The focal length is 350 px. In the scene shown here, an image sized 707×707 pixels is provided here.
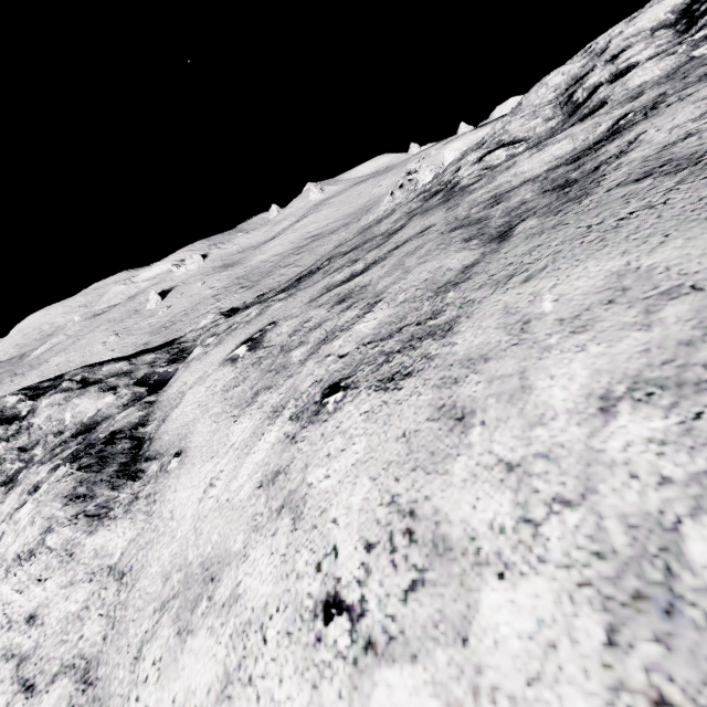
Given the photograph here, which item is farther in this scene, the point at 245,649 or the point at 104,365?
the point at 104,365

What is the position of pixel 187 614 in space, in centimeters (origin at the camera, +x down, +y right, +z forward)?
(157, -100, 213)

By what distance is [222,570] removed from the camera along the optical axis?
7.09 ft

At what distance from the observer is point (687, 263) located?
1540 mm

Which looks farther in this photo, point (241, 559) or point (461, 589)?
point (241, 559)

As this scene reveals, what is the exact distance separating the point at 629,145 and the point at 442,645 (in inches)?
151

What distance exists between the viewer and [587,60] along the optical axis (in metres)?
7.04

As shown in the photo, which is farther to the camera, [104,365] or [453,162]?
[453,162]

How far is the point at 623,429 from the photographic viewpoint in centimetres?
129

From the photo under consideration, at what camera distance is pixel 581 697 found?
96 cm

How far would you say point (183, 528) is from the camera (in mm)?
2699

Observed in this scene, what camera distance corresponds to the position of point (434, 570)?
53.4 inches

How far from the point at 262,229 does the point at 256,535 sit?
280ft

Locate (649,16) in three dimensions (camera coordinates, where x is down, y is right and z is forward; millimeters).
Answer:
(-6079, 5323, 6367)

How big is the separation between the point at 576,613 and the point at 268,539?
154 cm

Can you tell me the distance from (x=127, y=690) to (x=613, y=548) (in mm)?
2724

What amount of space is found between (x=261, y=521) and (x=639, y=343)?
2.18 m

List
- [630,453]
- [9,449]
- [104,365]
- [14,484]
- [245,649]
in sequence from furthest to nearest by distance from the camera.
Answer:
[104,365], [9,449], [14,484], [245,649], [630,453]

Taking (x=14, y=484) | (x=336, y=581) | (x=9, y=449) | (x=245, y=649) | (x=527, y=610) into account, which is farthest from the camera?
(x=9, y=449)

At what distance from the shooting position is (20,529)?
361 cm

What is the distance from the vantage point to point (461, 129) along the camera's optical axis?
6819 centimetres

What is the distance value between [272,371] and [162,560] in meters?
1.77

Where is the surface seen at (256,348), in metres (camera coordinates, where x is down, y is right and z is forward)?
(-0.06, -1.18, 4.31)
